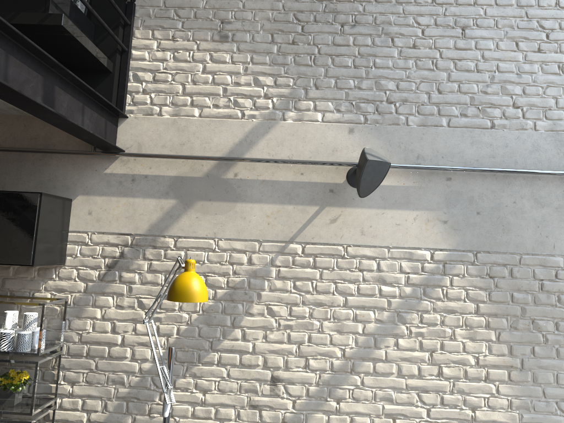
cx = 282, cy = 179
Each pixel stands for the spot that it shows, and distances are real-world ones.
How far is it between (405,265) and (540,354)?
95 centimetres

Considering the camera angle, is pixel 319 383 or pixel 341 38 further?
pixel 341 38

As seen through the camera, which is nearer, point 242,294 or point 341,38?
point 242,294

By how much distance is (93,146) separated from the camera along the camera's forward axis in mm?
3162

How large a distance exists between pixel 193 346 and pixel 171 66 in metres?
1.82

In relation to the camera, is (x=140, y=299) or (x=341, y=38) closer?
(x=140, y=299)

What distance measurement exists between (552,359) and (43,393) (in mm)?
3096

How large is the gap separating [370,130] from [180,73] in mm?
1318

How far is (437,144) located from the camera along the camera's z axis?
3144mm

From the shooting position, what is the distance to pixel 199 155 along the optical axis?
10.3ft

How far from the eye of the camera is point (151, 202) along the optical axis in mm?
3152

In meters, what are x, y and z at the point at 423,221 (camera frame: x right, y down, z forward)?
(0.89, 0.26, 3.08)

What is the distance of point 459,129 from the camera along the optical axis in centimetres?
315

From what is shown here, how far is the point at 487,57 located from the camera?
3.21m

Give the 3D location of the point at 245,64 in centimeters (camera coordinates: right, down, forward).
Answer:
(-24, -77, 327)

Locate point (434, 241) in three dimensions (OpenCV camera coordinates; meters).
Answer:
(0.96, 0.39, 3.06)

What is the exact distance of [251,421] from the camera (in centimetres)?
295

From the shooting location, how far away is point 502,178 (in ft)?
10.2

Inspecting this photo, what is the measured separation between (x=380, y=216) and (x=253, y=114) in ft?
3.45

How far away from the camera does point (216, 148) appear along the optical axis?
3.19 m

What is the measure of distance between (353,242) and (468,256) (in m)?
0.72
